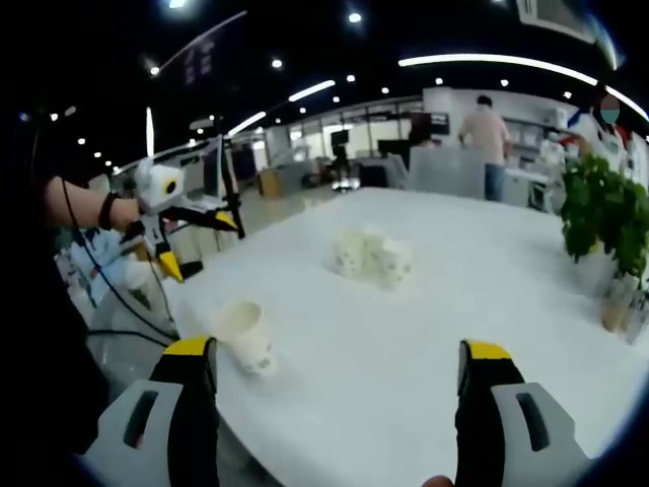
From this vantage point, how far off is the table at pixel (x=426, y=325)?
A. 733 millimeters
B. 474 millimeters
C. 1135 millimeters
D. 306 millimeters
D. 306 millimeters
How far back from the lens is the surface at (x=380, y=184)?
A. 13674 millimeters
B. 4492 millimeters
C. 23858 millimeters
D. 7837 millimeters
B. 4492 millimeters
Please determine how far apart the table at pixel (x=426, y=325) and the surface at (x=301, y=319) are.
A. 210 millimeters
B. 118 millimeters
A. 210 millimeters
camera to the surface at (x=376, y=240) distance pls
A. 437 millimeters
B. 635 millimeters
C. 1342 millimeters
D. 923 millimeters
A. 437 millimeters
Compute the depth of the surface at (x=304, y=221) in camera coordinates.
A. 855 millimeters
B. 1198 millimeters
A. 855 millimeters
